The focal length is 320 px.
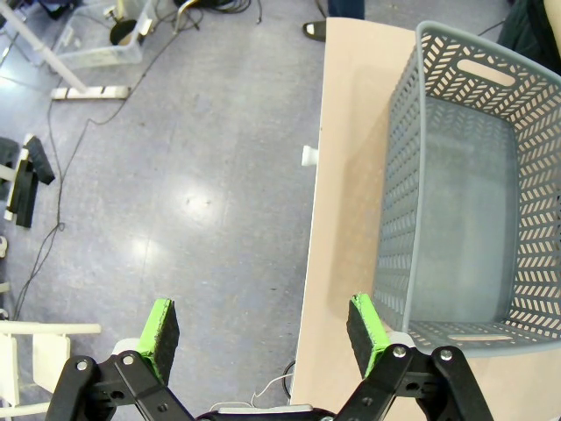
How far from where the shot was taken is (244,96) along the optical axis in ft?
4.093

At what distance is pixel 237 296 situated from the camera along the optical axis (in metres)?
1.122

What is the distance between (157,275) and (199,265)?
0.177m

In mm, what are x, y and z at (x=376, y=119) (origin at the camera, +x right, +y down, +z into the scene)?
(119, -114, 370)

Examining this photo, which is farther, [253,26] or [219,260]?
[253,26]

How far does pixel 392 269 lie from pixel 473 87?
0.257 meters

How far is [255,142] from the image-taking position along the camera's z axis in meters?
1.213

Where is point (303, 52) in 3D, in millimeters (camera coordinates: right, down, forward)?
(103, -705, 1278)

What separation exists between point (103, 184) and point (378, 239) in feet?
4.011

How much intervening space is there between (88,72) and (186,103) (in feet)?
2.124

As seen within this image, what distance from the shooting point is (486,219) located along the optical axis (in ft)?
1.138

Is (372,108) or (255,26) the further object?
(255,26)

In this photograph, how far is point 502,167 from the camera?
1.170ft

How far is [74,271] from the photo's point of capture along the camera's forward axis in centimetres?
115.0

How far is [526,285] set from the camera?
30.6cm

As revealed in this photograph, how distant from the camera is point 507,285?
33.3 centimetres

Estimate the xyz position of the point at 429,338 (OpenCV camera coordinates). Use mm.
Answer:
(131, 111, 244)

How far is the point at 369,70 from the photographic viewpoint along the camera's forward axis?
0.381 m

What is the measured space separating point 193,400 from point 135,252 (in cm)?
62.9

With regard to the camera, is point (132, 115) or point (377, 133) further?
point (132, 115)

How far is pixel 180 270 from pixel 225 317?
0.243m
